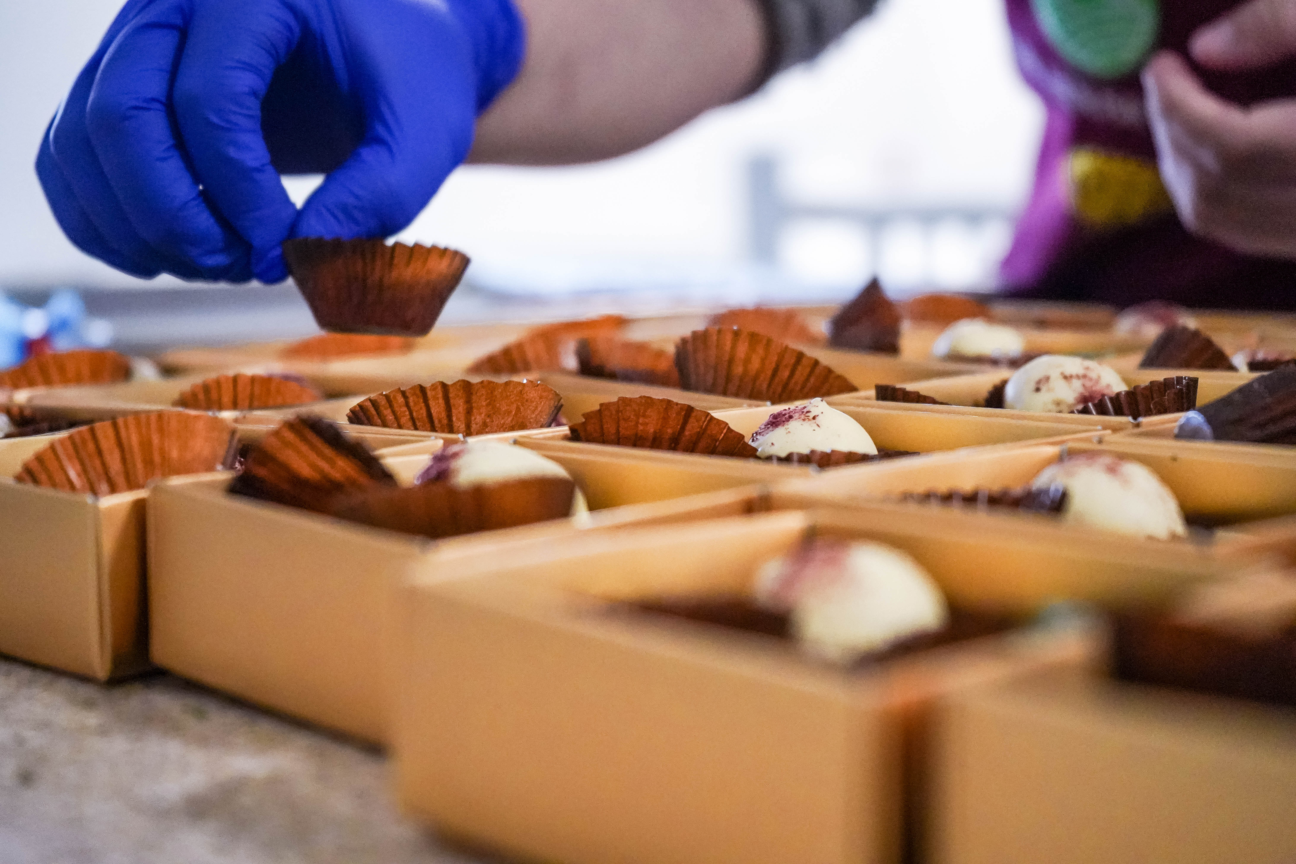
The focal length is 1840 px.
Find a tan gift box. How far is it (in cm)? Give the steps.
Position in the image: (341, 577)
Opposite edges: (154, 628), (776, 473)
Size in the image = √((776 − 154)² + (628 − 473)²) = 641 px
True size ≈ 10.3 cm
Distance from the camera = focal length × true size / size in the image = 1840 × 10.3 / 641 = 29.6 cm
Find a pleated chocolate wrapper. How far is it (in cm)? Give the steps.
Position in the image: (459, 505)
Opposite edges: (329, 513), (570, 500)
Size in the image = √((570 − 329)² + (513 − 500)²) = 241 px
True size ≈ 3.9 cm
Distance from the camera = focal length × true size / size in the image = 1840 × 3.9 / 241 = 29.8 cm
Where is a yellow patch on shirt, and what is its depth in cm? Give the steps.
Position in the image: (1113, 188)
Opposite edges: (1064, 175), (1173, 205)
Size in the image = √((1173 − 1064)² + (205 − 175)²) = 113 px
True size ≈ 4.9 cm
Distance from the camera = focal length × true size / size in the image = 1840 × 4.9 / 113 = 79.8 cm
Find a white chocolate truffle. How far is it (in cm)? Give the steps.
Position in the image: (852, 597)
Opposite edges: (756, 587), (947, 608)
Size in the image = √((947 − 756)² + (608 − 587)²) = 192 px
True size ≈ 2.7 cm
Distance from the camera = focal length × true size / size in the image = 1840 × 2.7 / 192 = 25.9 cm
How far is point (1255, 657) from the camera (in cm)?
23.0
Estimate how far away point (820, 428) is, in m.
0.37
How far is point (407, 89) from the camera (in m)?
0.51
